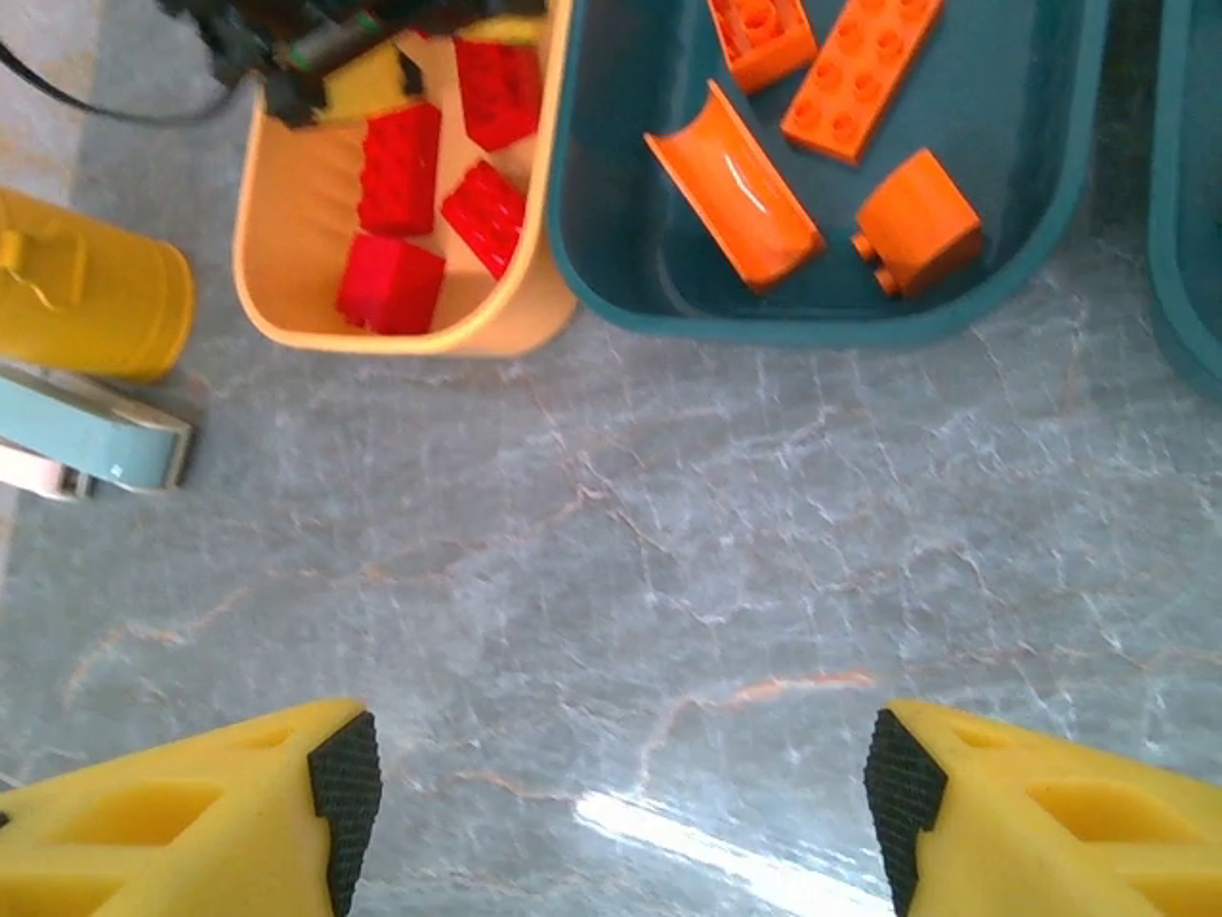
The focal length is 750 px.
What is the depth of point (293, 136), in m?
0.349
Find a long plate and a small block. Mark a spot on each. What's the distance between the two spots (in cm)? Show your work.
Long plate: at (863, 77), depth: about 26.9 cm
Small block: at (917, 220), depth: about 24.2 cm
Offset in the image plane: about 6.1 cm
Depth offset = 26.9 - 24.2 = 2.7 cm
Total distance = sqrt(offset in the image plane^2 + depth offset^2) = sqrt(6.1^2 + 2.7^2) = 6.7 cm
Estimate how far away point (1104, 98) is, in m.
0.248
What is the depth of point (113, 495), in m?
0.466
